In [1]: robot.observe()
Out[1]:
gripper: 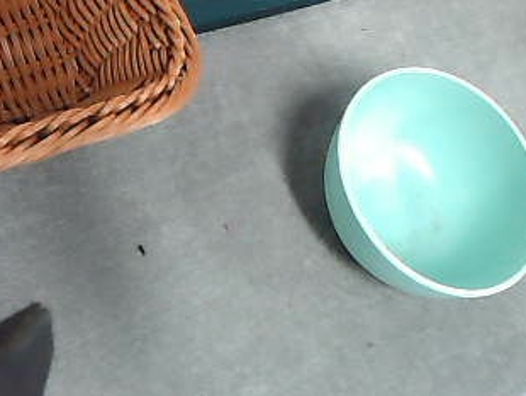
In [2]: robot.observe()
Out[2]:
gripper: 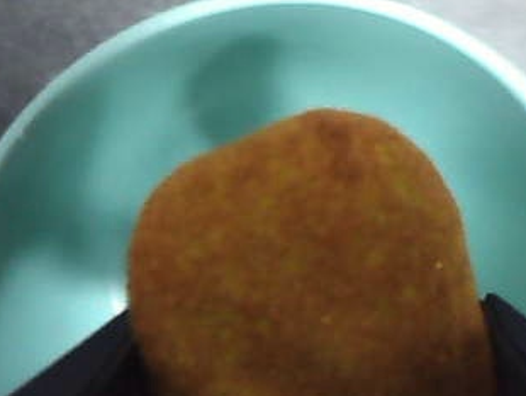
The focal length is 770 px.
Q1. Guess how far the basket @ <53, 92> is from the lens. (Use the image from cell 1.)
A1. 36.2 centimeters

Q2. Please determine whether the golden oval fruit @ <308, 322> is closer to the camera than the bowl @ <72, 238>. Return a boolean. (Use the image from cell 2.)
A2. true

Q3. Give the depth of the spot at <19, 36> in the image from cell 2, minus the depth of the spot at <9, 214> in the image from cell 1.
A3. -16.4 centimeters

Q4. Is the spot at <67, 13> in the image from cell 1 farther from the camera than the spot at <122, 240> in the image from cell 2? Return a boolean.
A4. true

